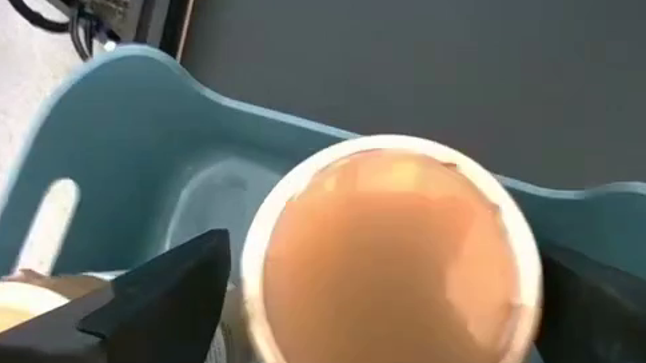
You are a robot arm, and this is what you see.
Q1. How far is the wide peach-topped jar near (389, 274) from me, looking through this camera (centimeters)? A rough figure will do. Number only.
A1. 9

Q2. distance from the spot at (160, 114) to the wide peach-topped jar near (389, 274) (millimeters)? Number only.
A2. 120

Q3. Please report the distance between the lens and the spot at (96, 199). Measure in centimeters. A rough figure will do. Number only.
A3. 16

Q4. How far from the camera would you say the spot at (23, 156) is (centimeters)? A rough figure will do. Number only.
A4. 13

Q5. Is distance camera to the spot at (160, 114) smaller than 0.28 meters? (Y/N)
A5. Y

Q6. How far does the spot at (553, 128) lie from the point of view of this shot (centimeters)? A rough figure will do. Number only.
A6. 20

